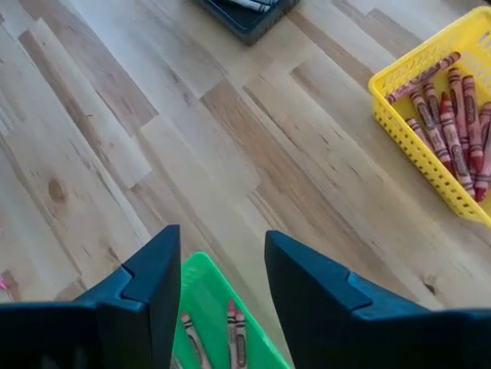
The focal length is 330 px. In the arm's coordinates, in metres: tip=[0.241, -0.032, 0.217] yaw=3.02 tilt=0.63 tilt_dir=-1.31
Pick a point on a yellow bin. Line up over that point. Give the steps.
Yellow bin: pixel (482, 36)
Where the gripper would land: (273, 254)
Offset right in the picture ≈ 0.183 m
Offset up in the picture ≈ 0.179 m
Picture right, in the arm's axes = (cos(yaw), sin(yaw)) = (cos(3.02), sin(3.02)) = (-0.993, 0.121)
Picture up, in the arm's axes = (-sin(yaw), cos(yaw)) = (-0.121, -0.993)
Move = offset right · picture right + offset up · picture up = 0.183 · (-0.993, 0.121) + 0.179 · (-0.121, -0.993) = (-0.203, -0.156) m
New position = tip + move = (0.241, -0.032) + (-0.203, -0.156) = (0.038, -0.188) m
Distance to move = √((-0.203)² + (-0.156)²) = 0.256 m
Lined up to begin with (within 0.02 m)? 0.256 ≥ 0.02, so no
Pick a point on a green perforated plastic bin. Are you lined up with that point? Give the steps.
Green perforated plastic bin: pixel (207, 290)
Where the gripper would land: (273, 254)
Offset right in the picture ≈ -0.065 m
Offset up in the picture ≈ -0.035 m
Picture right, in the arm's axes = (cos(yaw), sin(yaw)) = (cos(3.02), sin(3.02)) = (-0.993, 0.121)
Picture up, in the arm's axes = (-sin(yaw), cos(yaw)) = (-0.121, -0.993)
Move = offset right · picture right + offset up · picture up = -0.065 · (-0.993, 0.121) + (-0.035) · (-0.121, -0.993) = (0.069, 0.027) m
New position = tip + move = (0.241, -0.032) + (0.069, 0.027) = (0.310, -0.005) m
Distance to move = √(0.069² + 0.027²) = 0.074 m
Lined up (within 0.02 m)? 0.074 ≥ 0.02, so no
